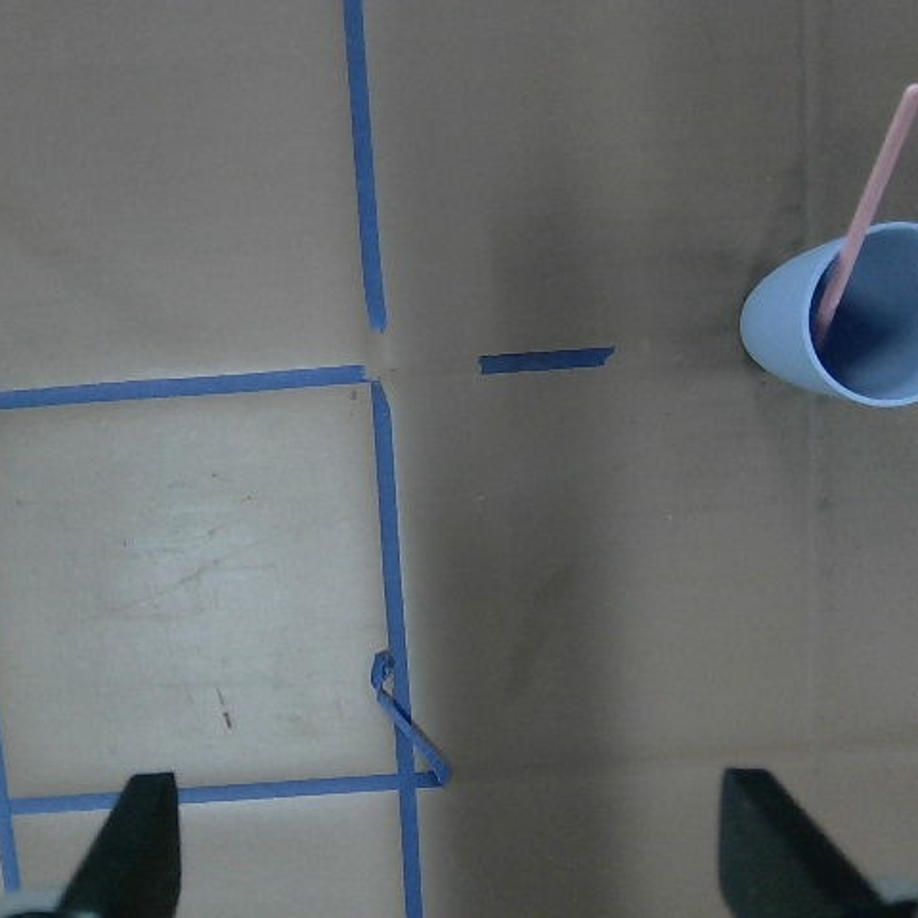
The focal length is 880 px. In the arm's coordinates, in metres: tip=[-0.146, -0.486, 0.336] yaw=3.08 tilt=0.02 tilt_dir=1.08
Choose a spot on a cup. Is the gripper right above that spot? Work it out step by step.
Cup: pixel (909, 316)
Where the gripper would land: (412, 490)
Error right in the picture ≈ 0.236 m
Error up in the picture ≈ 0.093 m
Picture right, in the arm's axes = (cos(yaw), sin(yaw)) = (cos(3.08), sin(3.08)) = (-0.998, 0.062)
Picture up, in the arm's axes = (-sin(yaw), cos(yaw)) = (-0.062, -0.998)
Move = error right × picture right + error up × picture up = 0.236 × (-0.998, 0.062) + 0.093 × (-0.062, -0.998) = (-0.241, -0.078) m
New position = tip + move = (-0.146, -0.486) + (-0.241, -0.078) = (-0.387, -0.564) m
Length of the move = √((-0.241)² + (-0.078)²) = 0.253 m
Lined up (within 0.02 m)? 0.253 ≥ 0.02, so no
